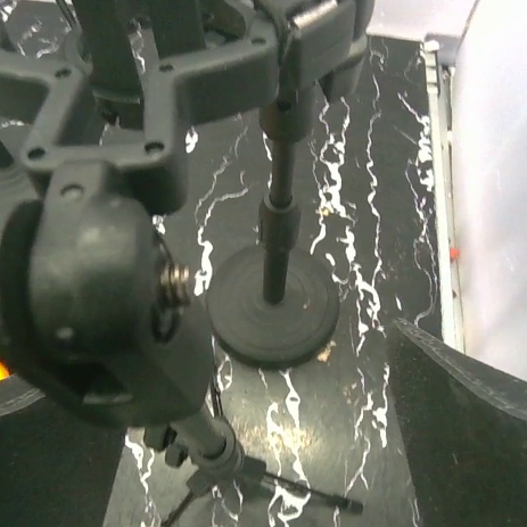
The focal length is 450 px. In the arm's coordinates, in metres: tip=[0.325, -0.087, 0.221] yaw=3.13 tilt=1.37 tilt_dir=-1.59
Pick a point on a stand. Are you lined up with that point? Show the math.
Stand: pixel (273, 312)
Spot straight below the gripper: (256, 432)
Gap right in the picture ≈ 0.012 m
Gap up in the picture ≈ 0.089 m
Picture right, in the arm's axes = (cos(yaw), sin(yaw)) = (cos(3.13), sin(3.13)) = (-1.000, 0.012)
Picture up, in the arm's axes = (-sin(yaw), cos(yaw)) = (-0.012, -1.000)
Move = gap right × picture right + gap up × picture up = 0.012 × (-1.000, 0.012) + 0.089 × (-0.012, -1.000) = (-0.013, -0.089) m
Goal = tip + move = (0.325, -0.087) + (-0.013, -0.089) = (0.312, -0.176) m
Distance to move = √((-0.013)² + (-0.089)²) = 0.090 m
Lined up (within 0.02 m)? 0.090 ≥ 0.02, so no
